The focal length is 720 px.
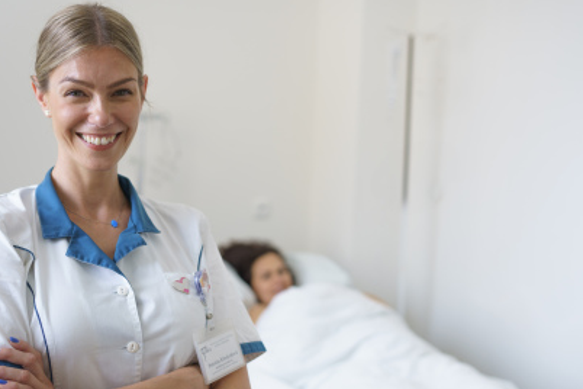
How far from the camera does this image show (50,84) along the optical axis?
3.99ft

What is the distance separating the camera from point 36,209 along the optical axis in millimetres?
1201

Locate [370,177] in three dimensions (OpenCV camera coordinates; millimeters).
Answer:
(384, -80, 3512)

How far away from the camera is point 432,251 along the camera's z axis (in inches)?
137

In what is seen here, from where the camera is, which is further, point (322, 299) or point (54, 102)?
point (322, 299)

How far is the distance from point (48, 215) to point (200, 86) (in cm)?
216

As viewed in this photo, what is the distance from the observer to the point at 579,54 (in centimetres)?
273

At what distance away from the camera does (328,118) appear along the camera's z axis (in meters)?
3.66

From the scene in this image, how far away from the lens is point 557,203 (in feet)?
9.21

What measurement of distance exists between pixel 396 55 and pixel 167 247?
2165mm

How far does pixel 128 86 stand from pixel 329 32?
99.7 inches

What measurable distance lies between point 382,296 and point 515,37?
138 cm

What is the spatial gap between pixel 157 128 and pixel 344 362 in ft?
4.36

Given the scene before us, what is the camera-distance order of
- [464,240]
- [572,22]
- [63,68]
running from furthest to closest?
1. [464,240]
2. [572,22]
3. [63,68]

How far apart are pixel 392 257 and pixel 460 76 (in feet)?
3.10

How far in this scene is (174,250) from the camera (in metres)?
1.31

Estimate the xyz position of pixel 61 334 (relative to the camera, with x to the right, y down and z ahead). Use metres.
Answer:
(-0.36, 0.22, 1.09)

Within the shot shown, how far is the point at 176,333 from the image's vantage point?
1198 mm

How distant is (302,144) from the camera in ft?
12.2

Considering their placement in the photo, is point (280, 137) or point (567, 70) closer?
point (567, 70)

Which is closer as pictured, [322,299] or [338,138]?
[322,299]

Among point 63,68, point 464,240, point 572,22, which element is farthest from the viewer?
point 464,240

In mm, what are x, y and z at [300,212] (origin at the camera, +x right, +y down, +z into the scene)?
(49, 95, 3749)
